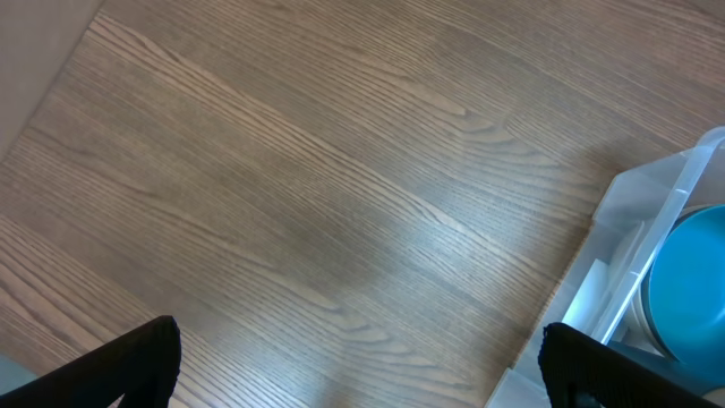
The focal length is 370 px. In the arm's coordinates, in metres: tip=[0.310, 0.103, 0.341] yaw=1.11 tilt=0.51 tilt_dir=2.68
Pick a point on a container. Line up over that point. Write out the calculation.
Container: at (677, 181)
Going straight down, the gripper lands at: (362, 250)
Offset right in the image ≈ 0.272 m
Offset up in the image ≈ 0.069 m
Image right, in the arm's axes = (cos(yaw), sin(yaw)) = (cos(1.11), sin(1.11)) = (0.445, 0.896)
Image up, in the arm's axes = (-sin(yaw), cos(yaw)) = (-0.896, 0.445)
Move = offset right × image right + offset up × image up = 0.272 × (0.445, 0.896) + 0.069 × (-0.896, 0.445) = (0.059, 0.274) m
Goal = tip + move = (0.310, 0.103) + (0.059, 0.274) = (0.369, 0.377) m
Length of the move = √(0.059² + 0.274²) = 0.280 m
Lined up to begin with (within 0.02 m)? 0.280 ≥ 0.02, so no
